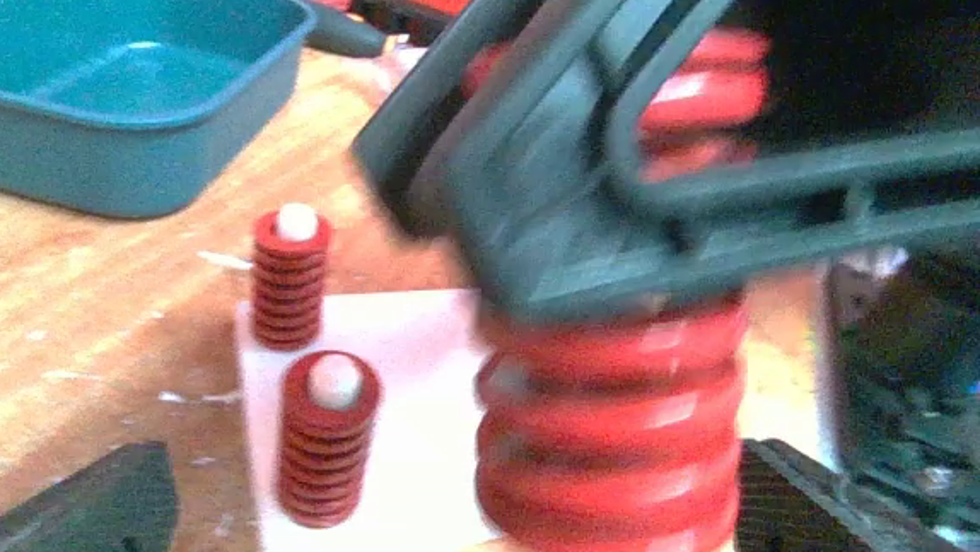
From the hand camera's perspective, the large red spring at (610, 446) is offset from the gripper centerline by 3.0 cm up.
The arm's lateral step to align the jaws with the large red spring at (610, 446) is 1.4 cm to the right.
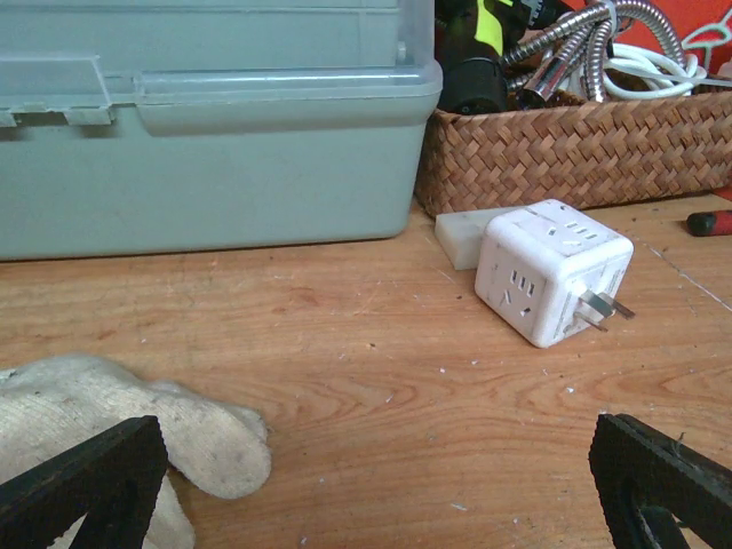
From the hand camera's perspective, the woven basket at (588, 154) is offset from the gripper centerline by 1.4 cm up.
The arm's lateral step to align the jaws with the woven basket is 15.3 cm to the right.
